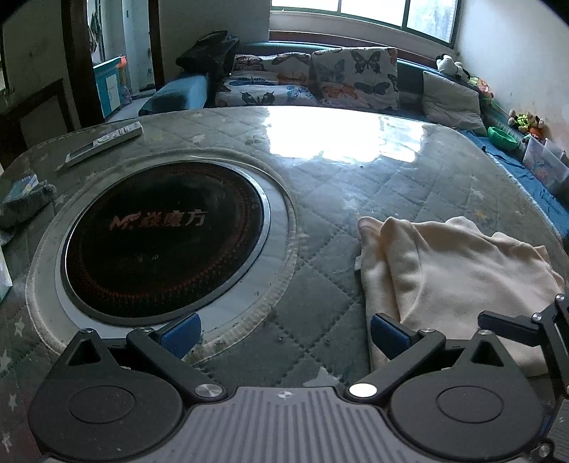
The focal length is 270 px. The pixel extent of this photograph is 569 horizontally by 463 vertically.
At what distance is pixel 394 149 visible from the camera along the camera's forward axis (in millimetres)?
377

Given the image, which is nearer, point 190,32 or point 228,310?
point 228,310

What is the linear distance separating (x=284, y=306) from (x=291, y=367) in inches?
1.82

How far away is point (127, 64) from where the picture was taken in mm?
2293

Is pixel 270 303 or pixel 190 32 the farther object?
pixel 190 32

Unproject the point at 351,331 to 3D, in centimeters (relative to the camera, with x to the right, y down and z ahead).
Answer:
(4.6, 5.7, 17.6)

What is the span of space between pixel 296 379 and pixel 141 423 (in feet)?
0.409

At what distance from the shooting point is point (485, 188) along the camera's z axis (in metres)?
0.332

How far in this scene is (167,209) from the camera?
0.261 meters

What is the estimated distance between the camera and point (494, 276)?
0.182 m

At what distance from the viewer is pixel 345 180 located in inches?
11.87

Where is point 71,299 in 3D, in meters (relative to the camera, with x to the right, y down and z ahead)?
(-0.195, 0.045, 0.179)

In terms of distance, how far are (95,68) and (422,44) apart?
3236 mm

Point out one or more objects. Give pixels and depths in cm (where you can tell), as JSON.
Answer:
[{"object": "quilted table cover", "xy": [320, 271], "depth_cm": 21.1}, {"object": "remote control", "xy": [105, 142], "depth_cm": 35.0}, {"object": "cream garment", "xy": [452, 271], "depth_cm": 19.1}, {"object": "round black cooktop", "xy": [164, 239], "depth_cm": 23.3}, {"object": "grey cloth", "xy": [25, 203]}]

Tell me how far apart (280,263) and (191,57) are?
1.597m

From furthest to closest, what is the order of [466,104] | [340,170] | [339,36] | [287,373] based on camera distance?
[339,36]
[466,104]
[340,170]
[287,373]

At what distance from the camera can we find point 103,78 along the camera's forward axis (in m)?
1.817

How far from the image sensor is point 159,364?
0.070 m
